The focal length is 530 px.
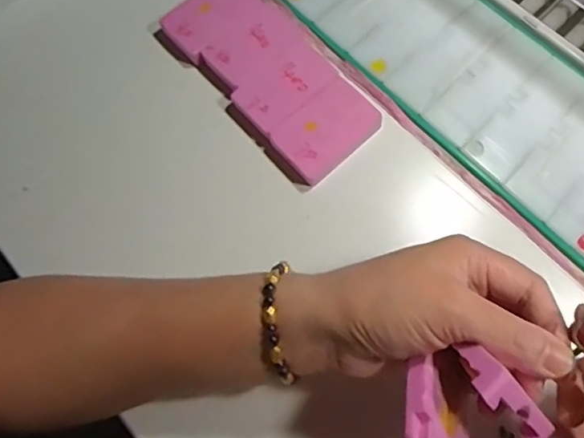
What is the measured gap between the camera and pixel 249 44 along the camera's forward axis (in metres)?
0.391

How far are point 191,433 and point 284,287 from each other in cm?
11.9

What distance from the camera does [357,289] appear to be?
26.2cm

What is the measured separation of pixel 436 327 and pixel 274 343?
0.264 feet

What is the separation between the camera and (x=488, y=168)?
1.167ft

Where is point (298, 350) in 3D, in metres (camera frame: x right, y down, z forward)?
(0.006, 0.062, 0.278)

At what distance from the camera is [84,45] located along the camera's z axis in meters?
0.504

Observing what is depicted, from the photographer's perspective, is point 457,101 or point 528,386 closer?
point 528,386

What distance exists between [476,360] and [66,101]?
0.458 metres

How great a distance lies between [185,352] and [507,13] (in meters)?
0.336

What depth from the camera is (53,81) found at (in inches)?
20.37

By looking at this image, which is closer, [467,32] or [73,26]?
[467,32]

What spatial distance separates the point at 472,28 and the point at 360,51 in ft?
0.301

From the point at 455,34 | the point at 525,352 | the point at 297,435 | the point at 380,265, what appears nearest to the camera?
the point at 525,352

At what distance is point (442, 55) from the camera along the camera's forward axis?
0.380 metres

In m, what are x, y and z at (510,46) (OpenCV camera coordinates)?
(0.171, -0.133, 0.378)

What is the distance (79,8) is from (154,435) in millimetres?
350

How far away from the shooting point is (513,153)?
0.355 m

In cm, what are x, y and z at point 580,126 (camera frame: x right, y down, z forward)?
(21.0, -6.6, 35.4)

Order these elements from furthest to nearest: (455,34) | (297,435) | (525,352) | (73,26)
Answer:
(73,26) → (455,34) → (297,435) → (525,352)

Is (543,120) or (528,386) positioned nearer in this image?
(528,386)

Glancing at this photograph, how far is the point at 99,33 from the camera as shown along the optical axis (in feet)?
1.652

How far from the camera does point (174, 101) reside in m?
0.603
